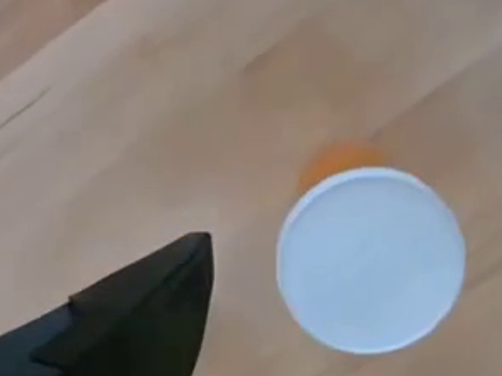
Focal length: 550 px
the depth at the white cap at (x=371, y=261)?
About 13 cm
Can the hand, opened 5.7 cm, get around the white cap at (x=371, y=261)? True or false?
True
